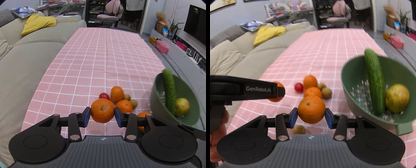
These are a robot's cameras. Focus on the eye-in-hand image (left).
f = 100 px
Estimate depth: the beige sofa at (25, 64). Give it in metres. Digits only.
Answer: 0.352
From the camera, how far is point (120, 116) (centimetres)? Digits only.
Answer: 10.7
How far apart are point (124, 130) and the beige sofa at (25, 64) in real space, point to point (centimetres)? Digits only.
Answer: 50.6
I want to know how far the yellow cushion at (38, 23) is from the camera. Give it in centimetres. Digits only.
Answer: 73.5
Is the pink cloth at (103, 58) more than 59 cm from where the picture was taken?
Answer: nope
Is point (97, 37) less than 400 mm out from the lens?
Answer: nope
